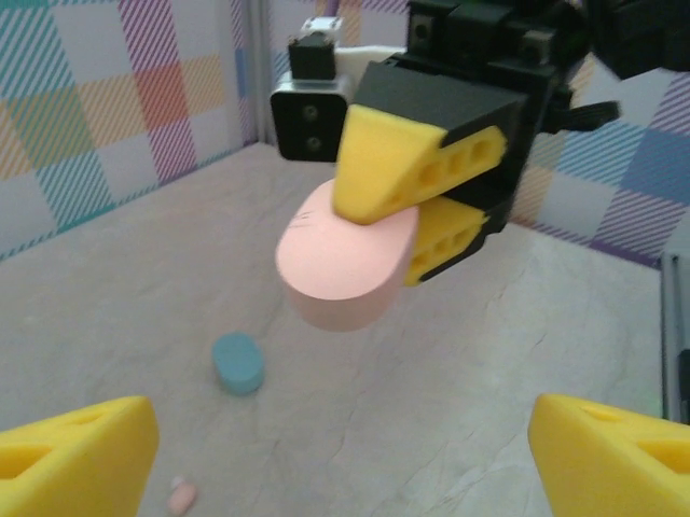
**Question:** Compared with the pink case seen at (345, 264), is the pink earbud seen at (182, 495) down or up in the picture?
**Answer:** down

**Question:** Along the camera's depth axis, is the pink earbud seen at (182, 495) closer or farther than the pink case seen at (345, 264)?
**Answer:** farther

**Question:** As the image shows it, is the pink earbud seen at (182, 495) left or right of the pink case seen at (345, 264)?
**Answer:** left

